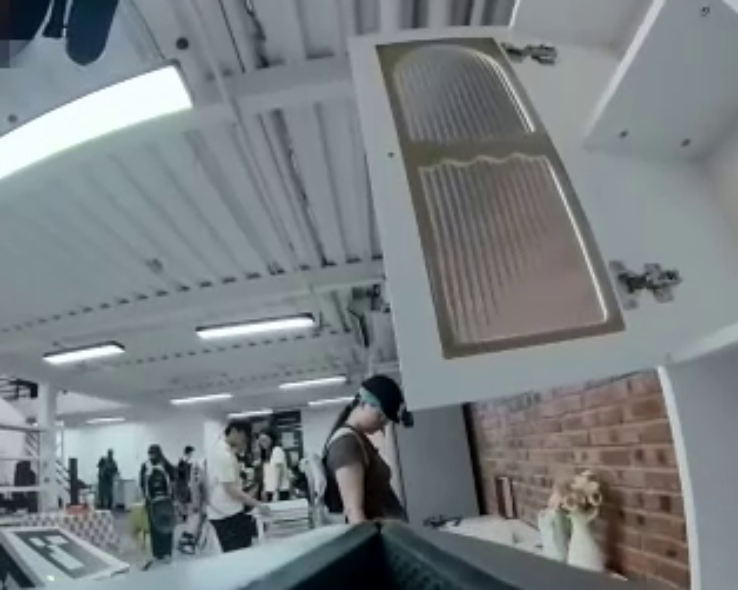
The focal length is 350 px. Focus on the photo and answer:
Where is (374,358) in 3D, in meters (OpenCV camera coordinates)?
(0.062, 0.687, 3.818)

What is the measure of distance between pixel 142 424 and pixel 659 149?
16.818 feet

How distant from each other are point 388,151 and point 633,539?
43.08 inches

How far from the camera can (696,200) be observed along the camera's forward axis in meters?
0.41

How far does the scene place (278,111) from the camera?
1.81 metres

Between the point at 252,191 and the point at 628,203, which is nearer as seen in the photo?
the point at 628,203

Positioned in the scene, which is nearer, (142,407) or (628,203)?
(628,203)

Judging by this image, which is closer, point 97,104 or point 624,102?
point 624,102

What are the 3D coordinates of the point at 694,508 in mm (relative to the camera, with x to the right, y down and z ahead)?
(357, 219, 256)

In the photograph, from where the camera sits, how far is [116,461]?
3670mm

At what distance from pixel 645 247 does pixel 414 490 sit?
2166 mm

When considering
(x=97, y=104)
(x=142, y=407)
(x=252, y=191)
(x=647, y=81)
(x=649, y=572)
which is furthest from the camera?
(x=142, y=407)

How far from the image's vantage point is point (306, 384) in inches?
154.69

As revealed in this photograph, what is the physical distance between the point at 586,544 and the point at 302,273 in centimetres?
298.1

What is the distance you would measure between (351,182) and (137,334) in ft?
9.41

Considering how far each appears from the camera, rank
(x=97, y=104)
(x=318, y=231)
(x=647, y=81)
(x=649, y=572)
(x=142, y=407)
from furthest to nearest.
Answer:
1. (x=142, y=407)
2. (x=318, y=231)
3. (x=97, y=104)
4. (x=649, y=572)
5. (x=647, y=81)

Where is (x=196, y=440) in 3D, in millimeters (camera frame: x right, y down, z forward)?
(-2111, 1702, 3821)

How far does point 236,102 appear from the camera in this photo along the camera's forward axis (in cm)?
149.4

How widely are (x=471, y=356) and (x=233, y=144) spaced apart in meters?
2.02

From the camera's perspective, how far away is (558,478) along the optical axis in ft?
3.68

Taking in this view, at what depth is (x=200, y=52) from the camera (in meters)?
1.40

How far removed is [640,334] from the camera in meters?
0.34

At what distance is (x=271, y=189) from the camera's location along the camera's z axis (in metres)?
2.31
